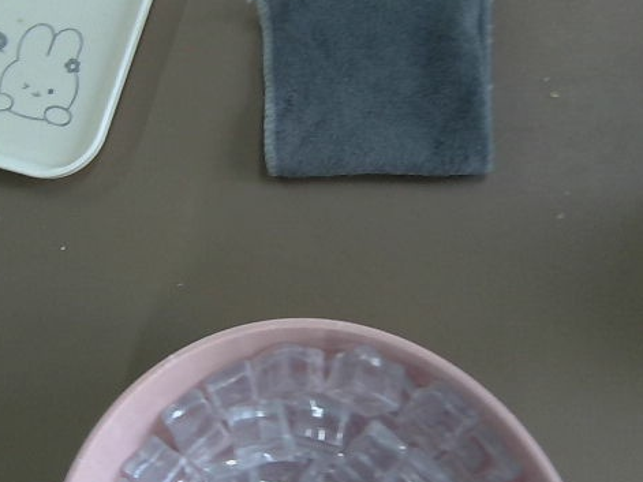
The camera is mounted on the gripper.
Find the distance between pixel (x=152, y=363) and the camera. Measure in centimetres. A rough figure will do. 33 cm, roughly.
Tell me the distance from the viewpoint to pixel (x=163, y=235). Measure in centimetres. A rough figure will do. I'd say 35 cm.
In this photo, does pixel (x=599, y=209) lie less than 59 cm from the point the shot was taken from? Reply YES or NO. YES
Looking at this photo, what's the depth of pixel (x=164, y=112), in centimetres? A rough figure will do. Roughly 36 cm from the viewpoint.
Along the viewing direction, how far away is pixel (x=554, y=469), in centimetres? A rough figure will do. 30 cm from the camera.
